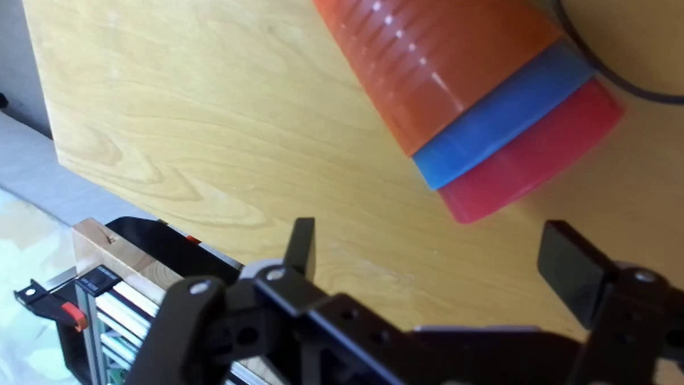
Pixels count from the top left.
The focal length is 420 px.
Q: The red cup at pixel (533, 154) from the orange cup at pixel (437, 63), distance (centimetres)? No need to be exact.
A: 4 cm
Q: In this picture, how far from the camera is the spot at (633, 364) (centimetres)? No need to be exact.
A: 7 cm
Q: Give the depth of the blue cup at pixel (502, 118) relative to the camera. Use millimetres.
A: 131 mm
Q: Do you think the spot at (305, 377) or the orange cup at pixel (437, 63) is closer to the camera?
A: the spot at (305, 377)
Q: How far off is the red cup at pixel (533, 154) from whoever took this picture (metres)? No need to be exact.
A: 0.13 m
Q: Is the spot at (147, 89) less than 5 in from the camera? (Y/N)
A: N
